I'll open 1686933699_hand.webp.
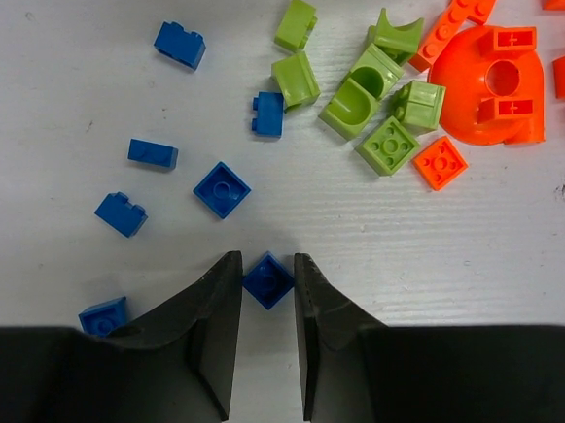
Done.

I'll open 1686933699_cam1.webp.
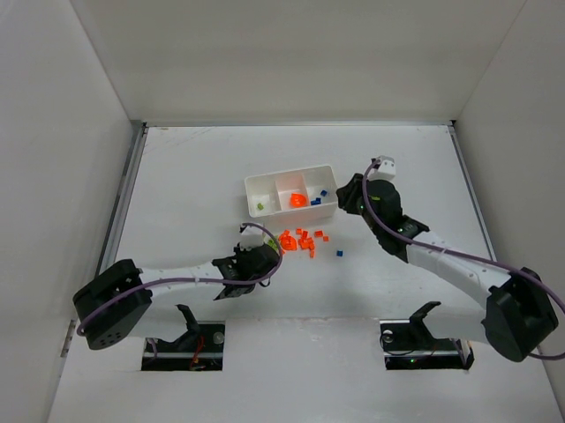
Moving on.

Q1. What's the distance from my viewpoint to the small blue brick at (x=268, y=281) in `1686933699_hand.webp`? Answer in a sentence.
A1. The depth is 149 millimeters.

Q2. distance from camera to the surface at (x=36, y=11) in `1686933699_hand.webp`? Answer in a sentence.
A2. The surface at (x=36, y=11) in `1686933699_hand.webp` sits about 143 millimeters away.

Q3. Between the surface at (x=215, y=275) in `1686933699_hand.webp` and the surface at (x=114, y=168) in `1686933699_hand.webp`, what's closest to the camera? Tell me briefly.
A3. Should be the surface at (x=215, y=275) in `1686933699_hand.webp`.

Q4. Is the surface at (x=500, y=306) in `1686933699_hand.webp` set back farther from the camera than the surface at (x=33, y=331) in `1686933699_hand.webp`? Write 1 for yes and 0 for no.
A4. 1

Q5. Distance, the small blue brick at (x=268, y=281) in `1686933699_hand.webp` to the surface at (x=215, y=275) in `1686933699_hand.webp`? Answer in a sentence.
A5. The distance is about 36 millimeters.

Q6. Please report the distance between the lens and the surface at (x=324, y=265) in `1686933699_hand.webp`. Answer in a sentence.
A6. The camera is 155 millimeters from the surface at (x=324, y=265) in `1686933699_hand.webp`.

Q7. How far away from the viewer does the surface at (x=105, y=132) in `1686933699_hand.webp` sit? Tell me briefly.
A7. 148 millimeters or so.

